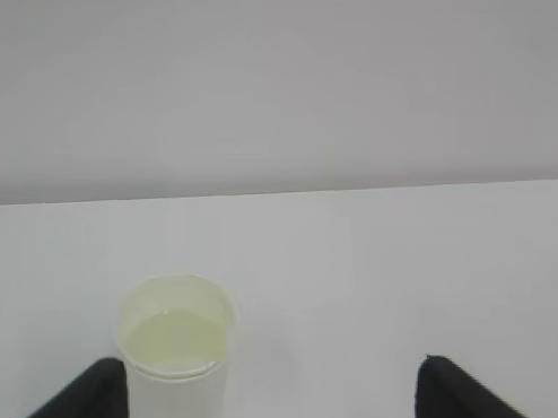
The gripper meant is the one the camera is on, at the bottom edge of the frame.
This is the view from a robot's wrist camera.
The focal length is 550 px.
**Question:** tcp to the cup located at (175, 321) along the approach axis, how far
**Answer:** Estimated 0.202 m.

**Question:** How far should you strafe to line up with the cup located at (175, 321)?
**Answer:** 0.057 m left to line up with the cup located at (175, 321).

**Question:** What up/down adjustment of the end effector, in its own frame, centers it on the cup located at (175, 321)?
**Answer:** For the arm to point straight at the cup located at (175, 321), its up/down shift in gripper coordinates is 0.089 m down.

